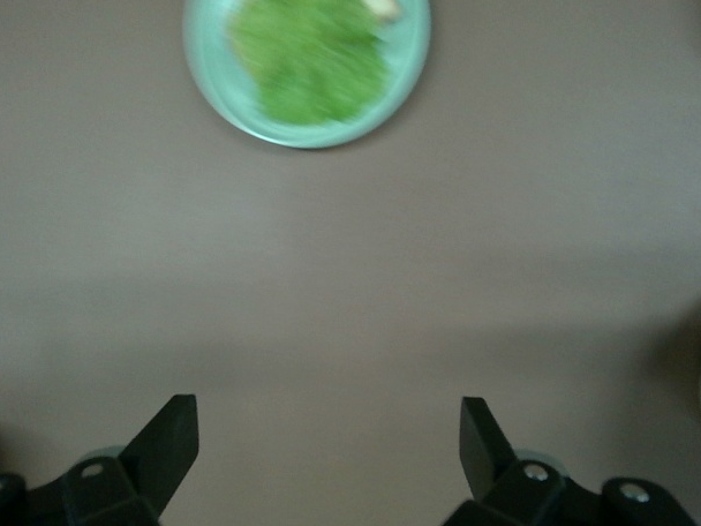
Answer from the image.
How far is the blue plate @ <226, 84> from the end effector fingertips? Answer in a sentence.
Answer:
The gap from the gripper tips to the blue plate @ <226, 84> is around 31.9cm.
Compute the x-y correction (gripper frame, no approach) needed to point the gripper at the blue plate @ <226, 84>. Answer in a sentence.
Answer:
The in-plane displacement from the gripper axis to the blue plate @ <226, 84> amounts to 10.2cm left and 18.8cm up.
